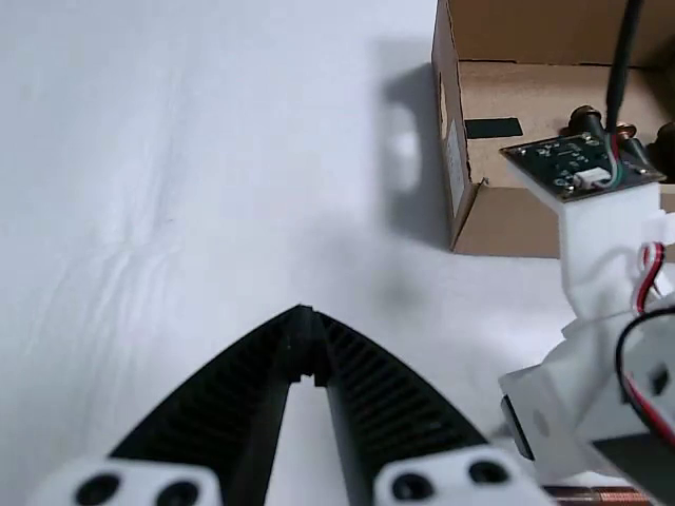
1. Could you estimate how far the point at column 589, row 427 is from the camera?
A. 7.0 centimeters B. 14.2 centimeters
B
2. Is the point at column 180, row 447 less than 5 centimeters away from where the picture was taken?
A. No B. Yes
A
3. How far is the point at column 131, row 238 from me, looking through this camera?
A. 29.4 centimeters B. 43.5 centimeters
A
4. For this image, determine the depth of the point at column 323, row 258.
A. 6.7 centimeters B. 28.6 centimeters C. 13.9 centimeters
B
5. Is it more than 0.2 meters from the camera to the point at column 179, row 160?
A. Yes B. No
A
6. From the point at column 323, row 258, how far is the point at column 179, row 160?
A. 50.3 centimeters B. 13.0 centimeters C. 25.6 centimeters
B
